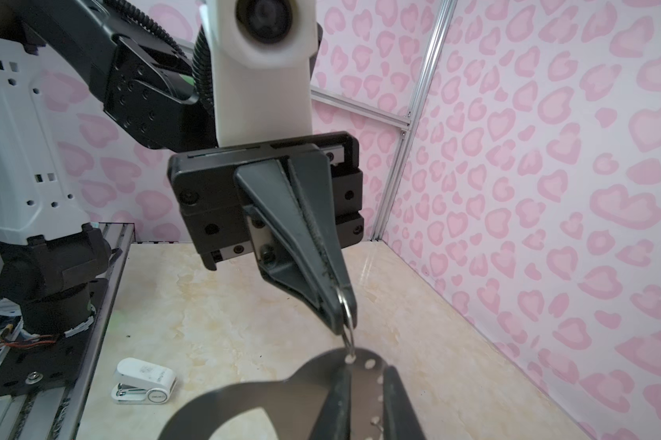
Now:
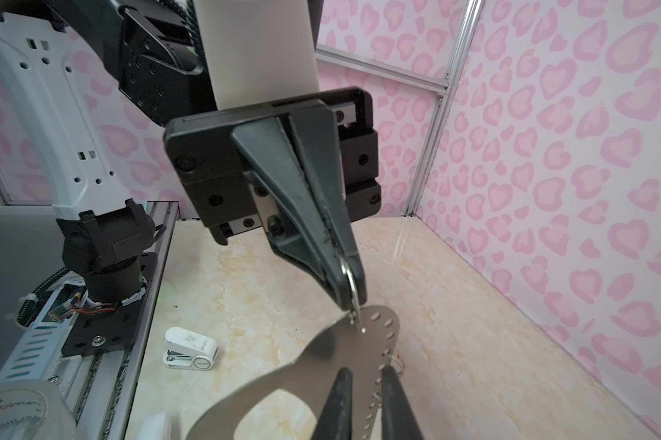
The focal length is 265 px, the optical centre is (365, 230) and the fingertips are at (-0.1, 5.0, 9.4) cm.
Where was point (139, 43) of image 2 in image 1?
[132, 69]
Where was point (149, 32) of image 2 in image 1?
[144, 59]
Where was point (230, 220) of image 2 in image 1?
[221, 247]
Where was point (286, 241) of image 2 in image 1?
[277, 269]
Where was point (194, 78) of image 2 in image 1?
[189, 107]
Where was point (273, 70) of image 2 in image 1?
[273, 113]
